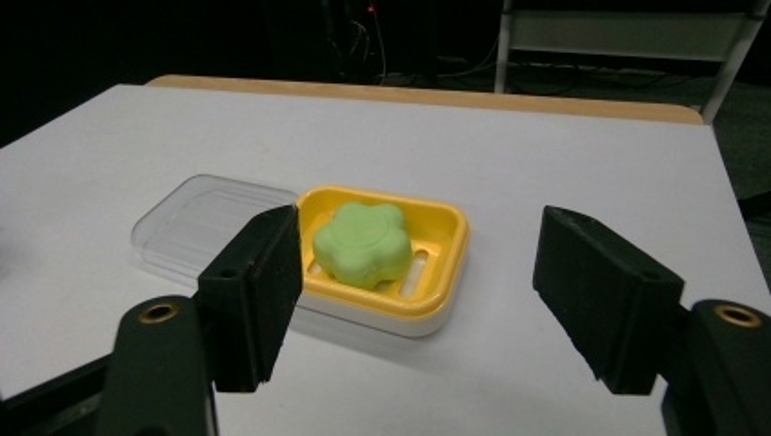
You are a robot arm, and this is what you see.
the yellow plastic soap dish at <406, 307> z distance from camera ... 220 millimeters.
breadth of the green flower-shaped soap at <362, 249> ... 62 millimeters.
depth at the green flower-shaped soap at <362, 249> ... 242 millimeters.
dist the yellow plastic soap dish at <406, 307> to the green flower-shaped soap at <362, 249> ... 45 millimeters.
